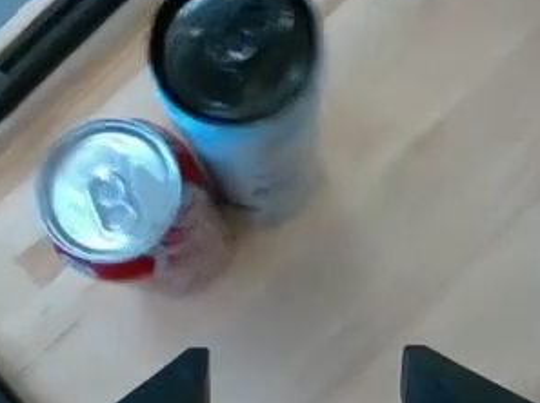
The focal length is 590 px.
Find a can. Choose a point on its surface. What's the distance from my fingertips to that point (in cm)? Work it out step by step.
Where the fingertips would meet: at (309, 378), depth ~ 11.0 cm
Can: at (237, 44), depth ~ 18.0 cm
Ahead = object depth - fingertip depth = 18.0 - 11.0 = 7.0 cm
Right of the fingertips ~ -1.6 cm
Down from the fingertips ~ -9.0 cm
Straight-line distance = sqrt(ahead**2 + right**2 + down**2) = sqrt(7.0**2 + (-1.6)**2 + (-9.0)**2) = 11.5 cm
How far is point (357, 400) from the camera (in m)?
0.316
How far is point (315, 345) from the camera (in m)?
0.321
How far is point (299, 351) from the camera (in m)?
0.322
